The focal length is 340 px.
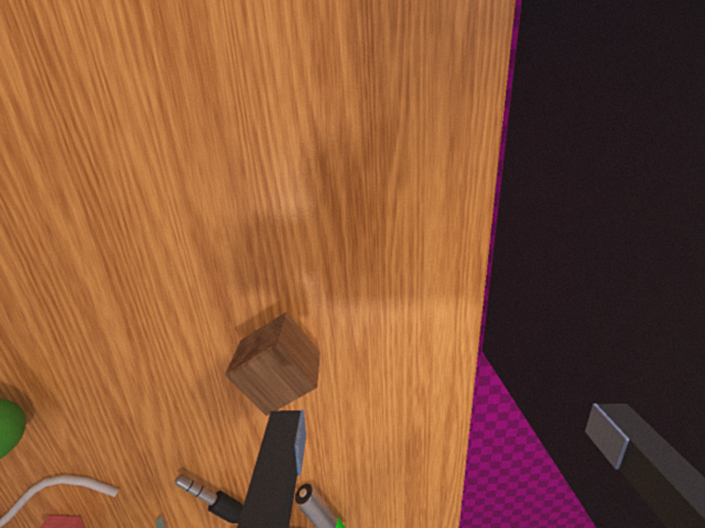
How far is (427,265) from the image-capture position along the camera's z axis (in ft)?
0.57

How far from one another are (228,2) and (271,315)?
0.452 ft

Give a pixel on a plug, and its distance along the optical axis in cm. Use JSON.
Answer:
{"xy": [216, 501], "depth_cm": 22.1}

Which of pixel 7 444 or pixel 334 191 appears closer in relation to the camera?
pixel 334 191

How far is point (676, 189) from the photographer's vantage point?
370mm

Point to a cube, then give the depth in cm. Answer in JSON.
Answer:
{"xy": [275, 364], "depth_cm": 15.5}

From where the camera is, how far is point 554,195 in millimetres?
583

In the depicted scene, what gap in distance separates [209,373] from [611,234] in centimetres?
52.5

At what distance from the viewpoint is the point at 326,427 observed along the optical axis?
0.21m

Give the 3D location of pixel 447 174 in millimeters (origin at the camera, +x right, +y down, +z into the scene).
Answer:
(44, -42, 156)

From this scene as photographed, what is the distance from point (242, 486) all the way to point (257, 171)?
20.9 centimetres

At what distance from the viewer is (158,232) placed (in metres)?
0.16

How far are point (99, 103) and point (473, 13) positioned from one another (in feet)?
0.52

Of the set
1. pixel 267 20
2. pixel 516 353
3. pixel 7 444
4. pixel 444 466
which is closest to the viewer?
pixel 267 20

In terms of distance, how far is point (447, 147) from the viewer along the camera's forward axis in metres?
0.15

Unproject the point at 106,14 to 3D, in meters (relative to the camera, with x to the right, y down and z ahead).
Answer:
(-0.095, -0.096, 0.129)

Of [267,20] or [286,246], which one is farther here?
[286,246]

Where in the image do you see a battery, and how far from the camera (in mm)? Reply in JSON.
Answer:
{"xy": [316, 507], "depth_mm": 220}

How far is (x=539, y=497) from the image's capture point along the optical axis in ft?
3.90

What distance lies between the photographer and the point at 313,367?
0.557ft
